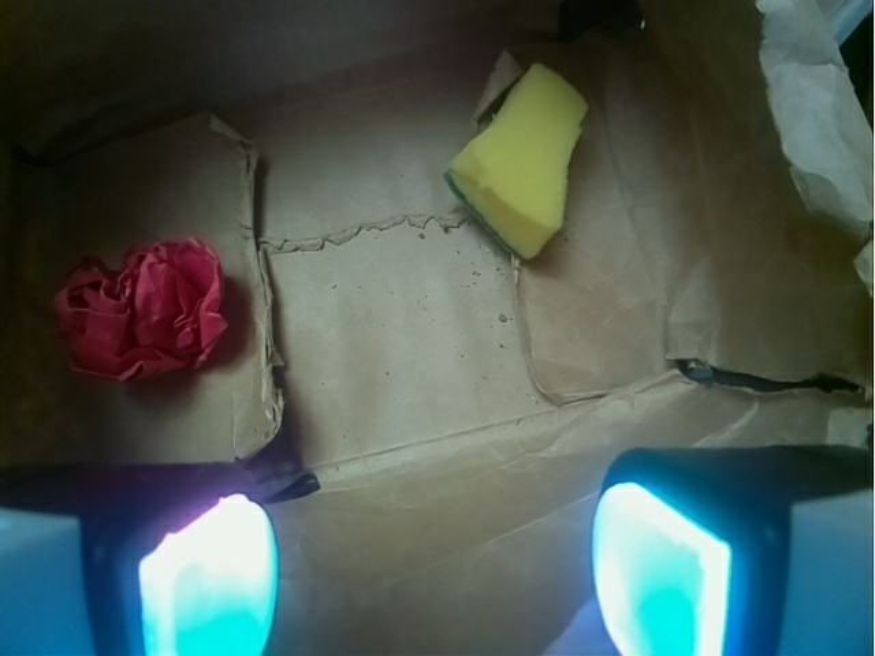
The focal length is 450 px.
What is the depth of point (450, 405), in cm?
18.2
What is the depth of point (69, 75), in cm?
17.0
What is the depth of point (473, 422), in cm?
18.0
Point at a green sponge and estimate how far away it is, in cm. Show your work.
Location: (521, 155)
Edges: (481, 224), (583, 99)
Span in the image = √((583 − 481)² + (224 − 99)²) = 161 px
Physical span ≈ 6.1 cm
Depth = focal length × physical span / span in the image = 450 × 6.1 / 161 = 17.0 cm
